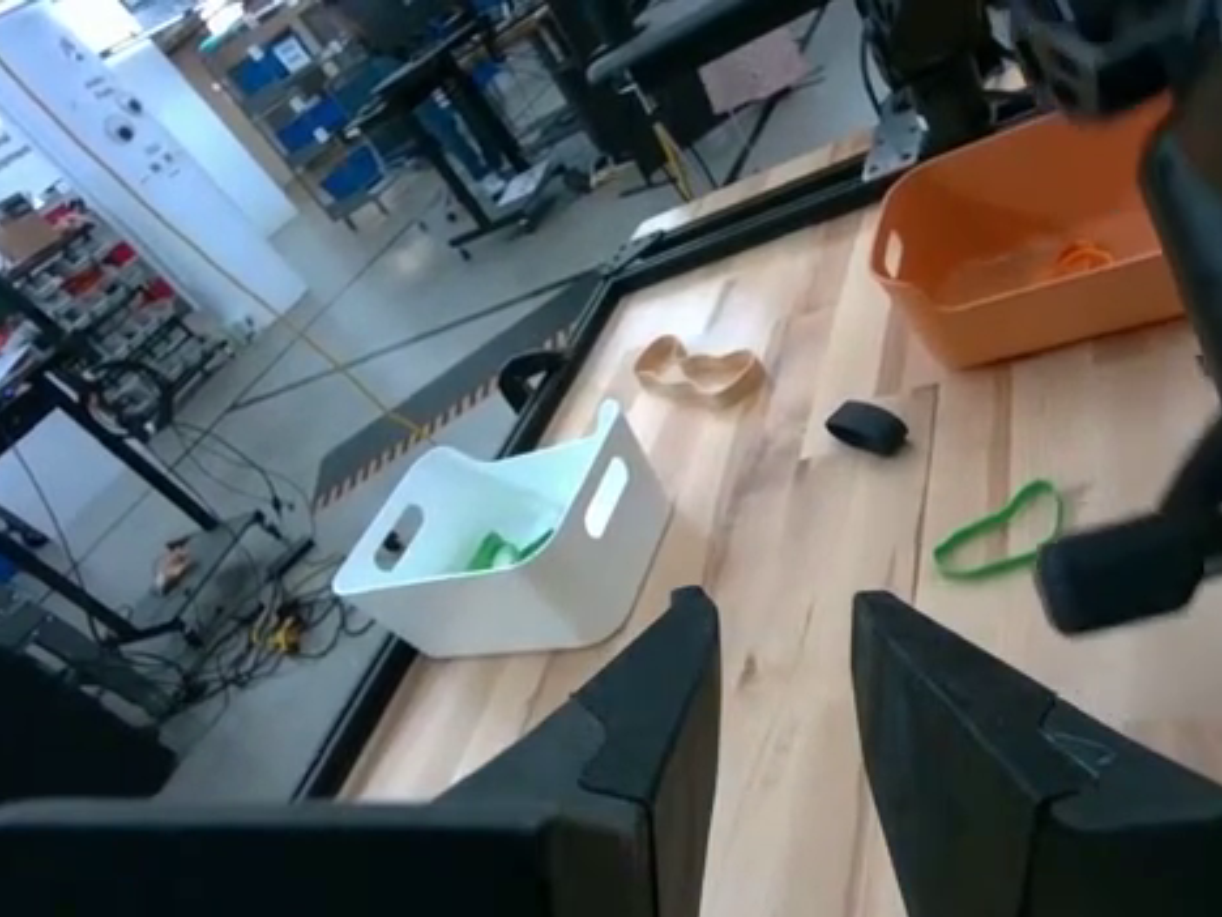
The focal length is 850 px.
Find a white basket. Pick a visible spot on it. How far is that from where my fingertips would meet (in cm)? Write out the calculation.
Where the fingertips would meet: at (788, 626), depth ≈ 11.0 cm
White basket: at (583, 599), depth ≈ 47.6 cm
Forward = object depth - fingertip depth = 47.6 - 11.0 = 36.6 cm
Right of the fingertips ≈ -8.1 cm
Down from the fingertips ≈ 4.9 cm
Distance = √(forward² + right² + down²) = √(36.6² + (-8.1)² + 4.9²) = 37.8 cm
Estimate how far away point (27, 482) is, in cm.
361.3
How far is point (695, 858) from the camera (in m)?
0.083
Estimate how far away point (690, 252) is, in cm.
82.8
